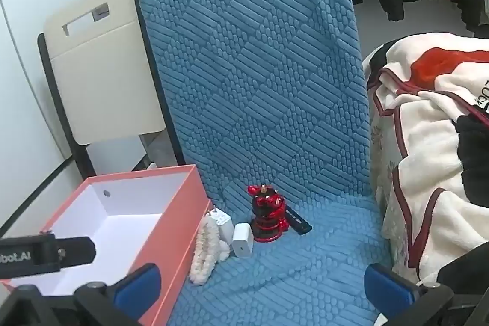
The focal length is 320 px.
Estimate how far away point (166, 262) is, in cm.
47.9
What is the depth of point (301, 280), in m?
0.476
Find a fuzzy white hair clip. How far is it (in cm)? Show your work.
Location: (209, 251)
Opposite edges: (206, 282), (216, 224)
Apparent span = sqrt((216 - 206)**2 + (282 - 224)**2) = 59 px
Actual span ~ 9.9 cm
Distance from the camera = focal length * actual span / apparent span = 320 * 9.9 / 59 = 53.7 cm
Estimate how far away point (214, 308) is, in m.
0.463
